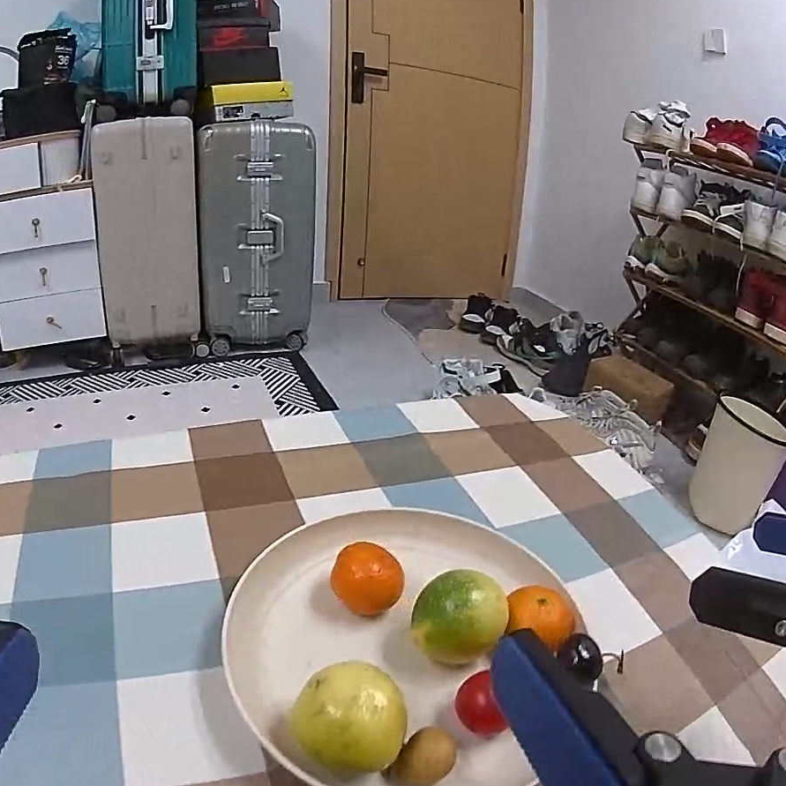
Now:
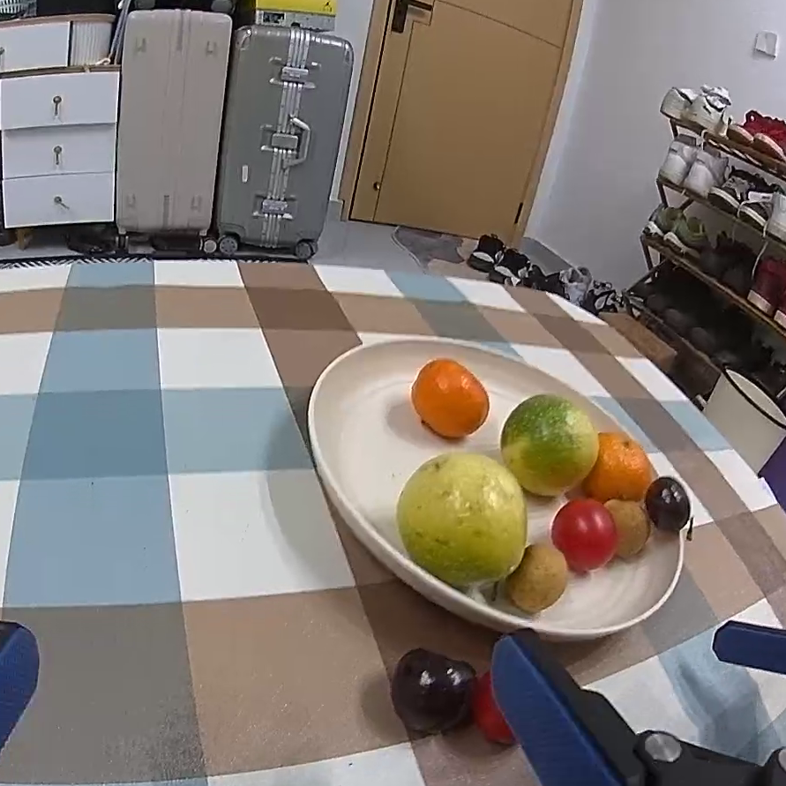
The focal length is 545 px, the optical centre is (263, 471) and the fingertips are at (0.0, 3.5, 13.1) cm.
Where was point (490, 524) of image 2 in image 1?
[358, 738]
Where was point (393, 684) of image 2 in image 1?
out of view
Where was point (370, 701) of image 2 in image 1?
out of view
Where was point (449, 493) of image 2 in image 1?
[323, 712]
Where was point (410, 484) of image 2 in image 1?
[298, 699]
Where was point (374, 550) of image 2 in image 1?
[270, 752]
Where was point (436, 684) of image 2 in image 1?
out of view
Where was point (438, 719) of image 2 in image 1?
out of view
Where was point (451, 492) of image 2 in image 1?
[325, 711]
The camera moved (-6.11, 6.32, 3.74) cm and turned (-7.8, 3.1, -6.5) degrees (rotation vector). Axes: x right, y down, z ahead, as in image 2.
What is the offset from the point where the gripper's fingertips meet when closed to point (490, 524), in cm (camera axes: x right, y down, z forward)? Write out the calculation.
Same point in image 1: (358, 738)
Lens distortion: significant, but it mostly cancels in the depth
Corrected for the turn = (358, 738) rotated by (7.8, -3.1, 6.5) degrees = (299, 657)
Parallax in x = 299 − 490 = -191 px
Pixels from centre = 299 − 263 = 36 px
Depth = (focal length × move right − pixels from centre × move ahead) / parallax = (545 × (-6.11) − 36 × 3.74) / (-191) = (-3329.95 − 134.64) / (-191) = -3464.59 / (-191) = 18.1 cm
Right of the camera ≈ 8.1 cm
Down from the camera ≈ 1.9 cm
Offset = (right, down, depth) − fingertips = (8.1, 1.9, 18.1) − (0.0, 3.5, 13.1) = (8.1, -1.6, 5.0) cm
Between the fingers? no
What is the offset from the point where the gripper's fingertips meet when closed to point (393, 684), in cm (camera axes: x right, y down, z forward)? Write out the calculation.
Same point in image 1: out of view, so can't triangulate
Depth by eye ≈ 16.2 cm
Right of the camera ≈ 4.2 cm
Down from the camera ≈ 6.9 cm
Offset = (right, down, depth) − fingertips = (4.2, 6.9, 16.2) − (0.0, 3.5, 13.1) = (4.2, 3.4, 3.1) cm
Between the fingers? no
